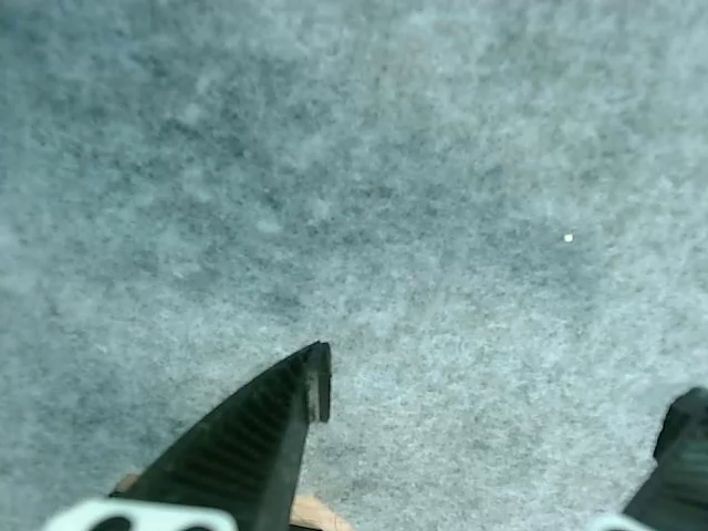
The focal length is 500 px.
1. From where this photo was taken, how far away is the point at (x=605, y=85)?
109 millimeters
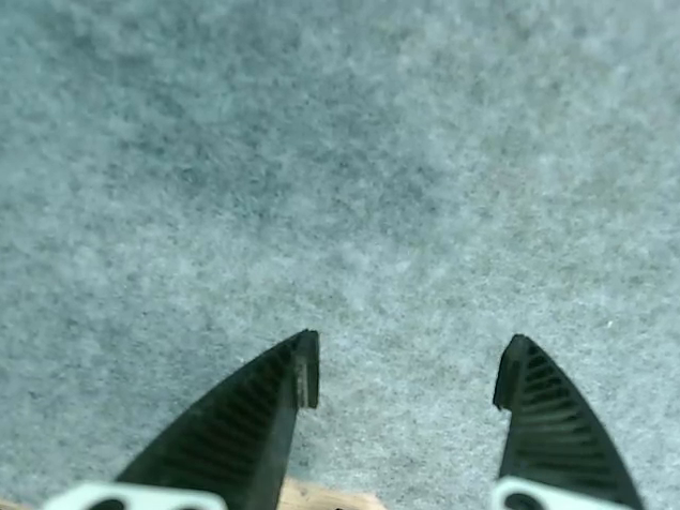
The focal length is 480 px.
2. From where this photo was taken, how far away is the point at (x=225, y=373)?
163 millimeters
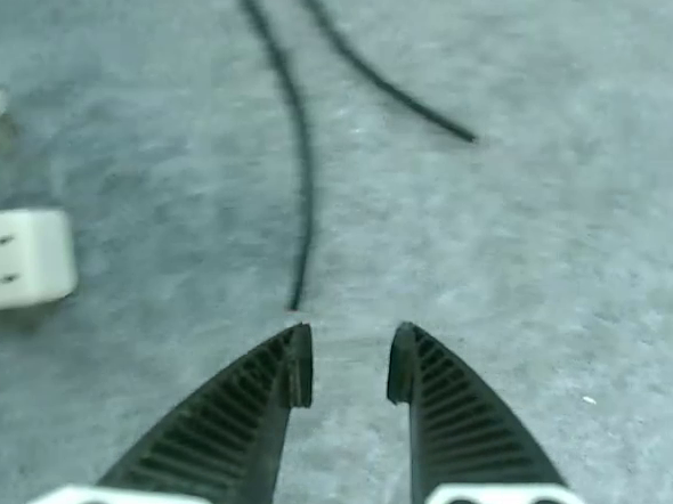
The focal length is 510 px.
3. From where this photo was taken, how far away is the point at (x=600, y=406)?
170 millimeters
